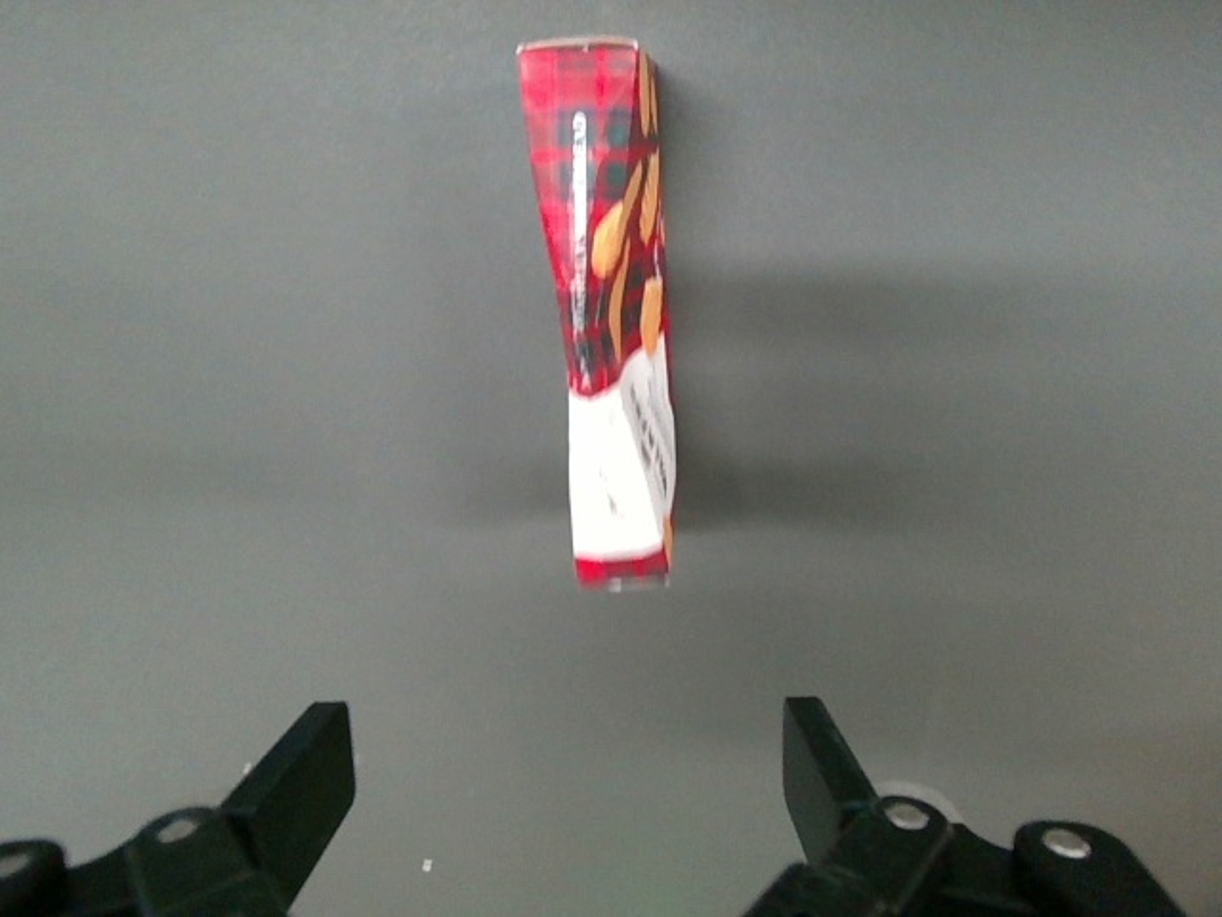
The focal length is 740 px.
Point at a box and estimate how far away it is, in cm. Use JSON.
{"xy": [587, 86], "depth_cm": 24.7}
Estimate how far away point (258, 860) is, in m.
0.112
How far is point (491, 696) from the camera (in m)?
0.479
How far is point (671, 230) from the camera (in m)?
0.360
